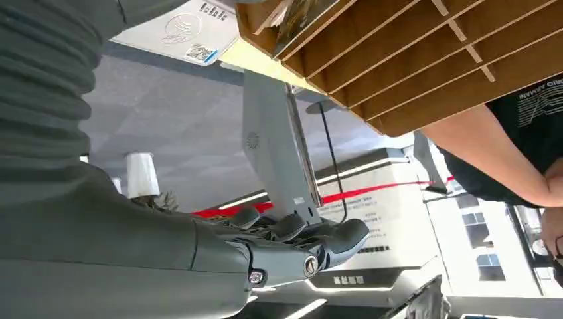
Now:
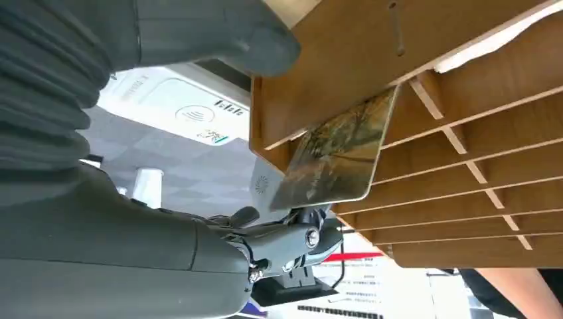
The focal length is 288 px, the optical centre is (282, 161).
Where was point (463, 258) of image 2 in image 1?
[442, 110]
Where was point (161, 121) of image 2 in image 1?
[153, 41]
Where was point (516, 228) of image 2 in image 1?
[479, 59]
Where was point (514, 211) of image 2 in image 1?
[474, 38]
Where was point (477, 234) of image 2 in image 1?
[449, 78]
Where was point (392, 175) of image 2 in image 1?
[368, 30]
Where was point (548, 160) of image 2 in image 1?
out of view
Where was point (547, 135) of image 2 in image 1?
out of view
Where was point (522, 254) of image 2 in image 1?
[489, 89]
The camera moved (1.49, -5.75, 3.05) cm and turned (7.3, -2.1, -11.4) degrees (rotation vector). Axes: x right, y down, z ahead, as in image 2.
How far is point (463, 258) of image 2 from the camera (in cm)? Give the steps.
Same point in image 1: (442, 110)
Lens distortion: small
Corrected for the turn = (442, 110) rotated by (-7.3, 2.1, 11.4) degrees = (458, 180)
Disparity in y = 180 - 258 = -78 px
Pixels from centre = 180 - 161 = 19 px
Depth = (focal length × move down - pixels from centre × move ahead) / disparity = (288 × (-5.75) - 19 × 3.05) / (-78) = (-1656 - 57.95) / (-78) = -1713.95 / (-78) = 22.0 cm
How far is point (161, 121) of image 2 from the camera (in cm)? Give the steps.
Same point in image 1: (153, 41)
Lens distortion: small
Corrected for the turn = (153, 41) rotated by (-7.3, 2.1, 11.4) degrees = (192, 63)
Disparity in y = 63 - 121 = -58 px
Pixels from centre = 63 - 161 = -98 px
Depth = (focal length × move down - pixels from centre × move ahead) / disparity = (288 × (-5.75) - (-98) × 3.05) / (-58) = (-1656 - (-298.9)) / (-58) = -1357.1 / (-58) = 23.4 cm
